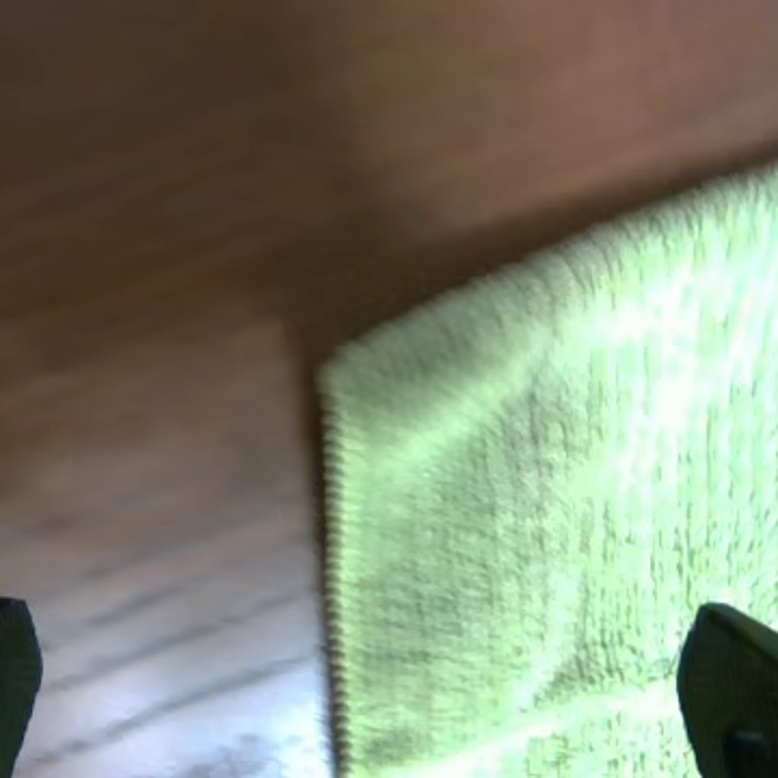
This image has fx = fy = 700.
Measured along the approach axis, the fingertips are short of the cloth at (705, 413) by 86 mm.
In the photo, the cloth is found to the right of the gripper.
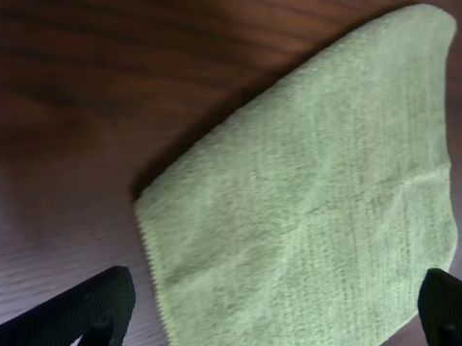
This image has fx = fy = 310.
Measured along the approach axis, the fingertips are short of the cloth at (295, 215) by 109 mm.
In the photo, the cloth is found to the right of the gripper.
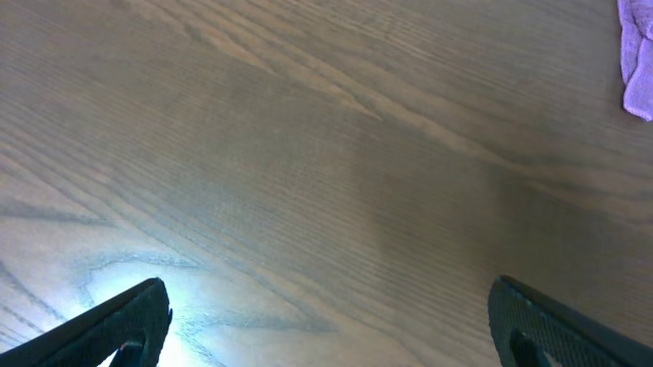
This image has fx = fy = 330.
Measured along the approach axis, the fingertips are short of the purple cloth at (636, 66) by 269 mm.
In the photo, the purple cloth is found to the right of the gripper.
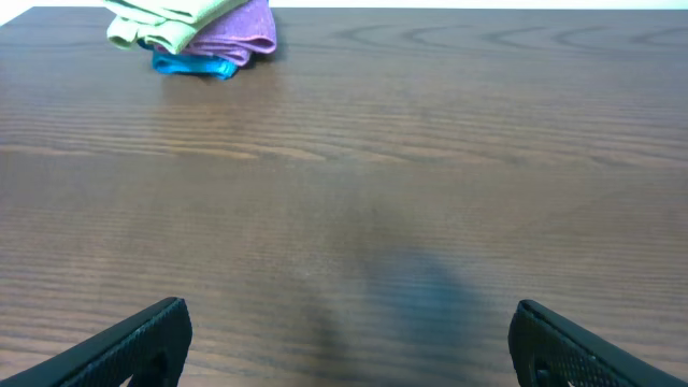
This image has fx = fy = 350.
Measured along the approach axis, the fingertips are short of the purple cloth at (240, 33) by 348 mm.
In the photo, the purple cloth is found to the left of the gripper.
